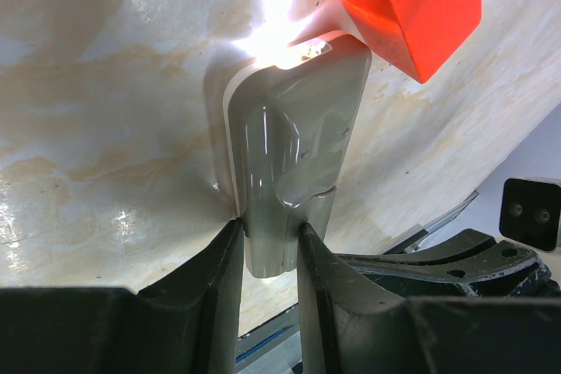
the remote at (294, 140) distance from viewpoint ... 10.2 centimetres.
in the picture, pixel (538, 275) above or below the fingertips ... Below.
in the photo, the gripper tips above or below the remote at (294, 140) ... Below.
